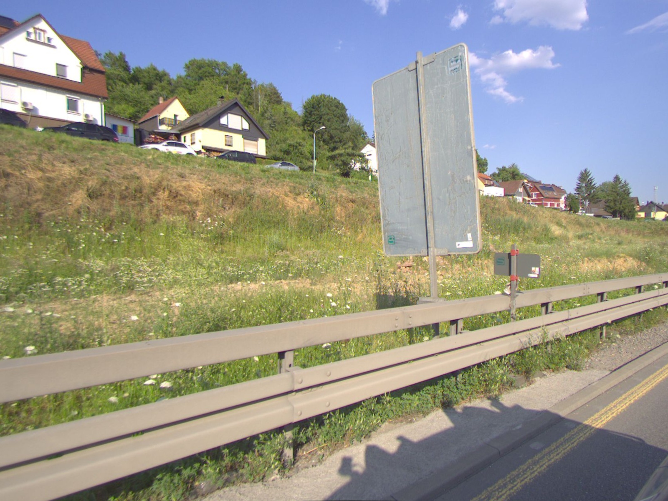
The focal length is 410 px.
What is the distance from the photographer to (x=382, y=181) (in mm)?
4920

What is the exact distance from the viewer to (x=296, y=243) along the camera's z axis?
2119cm

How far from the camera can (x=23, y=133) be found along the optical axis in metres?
21.4

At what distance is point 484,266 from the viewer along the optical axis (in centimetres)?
1860

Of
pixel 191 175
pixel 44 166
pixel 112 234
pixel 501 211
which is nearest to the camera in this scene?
pixel 112 234

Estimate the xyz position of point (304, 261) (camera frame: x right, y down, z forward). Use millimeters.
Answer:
(-1123, 430, 16189)

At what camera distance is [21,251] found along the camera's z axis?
12.5 m

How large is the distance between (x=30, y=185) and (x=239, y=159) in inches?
739

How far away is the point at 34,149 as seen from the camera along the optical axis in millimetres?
19061

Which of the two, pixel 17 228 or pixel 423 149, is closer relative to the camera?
pixel 423 149

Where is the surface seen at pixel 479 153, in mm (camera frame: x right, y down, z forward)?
(1443, -920, 4014)

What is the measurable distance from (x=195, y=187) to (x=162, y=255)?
316 inches

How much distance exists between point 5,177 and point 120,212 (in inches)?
156

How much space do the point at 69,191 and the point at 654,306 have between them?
19.8 metres

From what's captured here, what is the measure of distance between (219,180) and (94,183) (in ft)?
25.5

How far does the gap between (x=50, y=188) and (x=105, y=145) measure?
8.38 meters

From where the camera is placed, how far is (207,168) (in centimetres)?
2596

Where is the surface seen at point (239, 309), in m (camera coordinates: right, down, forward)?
(-1.34, 0.81, 6.02)

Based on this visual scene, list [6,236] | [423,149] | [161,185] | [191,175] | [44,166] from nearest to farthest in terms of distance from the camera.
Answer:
[423,149] < [6,236] < [44,166] < [161,185] < [191,175]

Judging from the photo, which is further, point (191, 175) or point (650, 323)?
point (191, 175)

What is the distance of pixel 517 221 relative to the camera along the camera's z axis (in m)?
37.4

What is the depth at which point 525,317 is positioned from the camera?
857cm

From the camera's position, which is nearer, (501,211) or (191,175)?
(191,175)
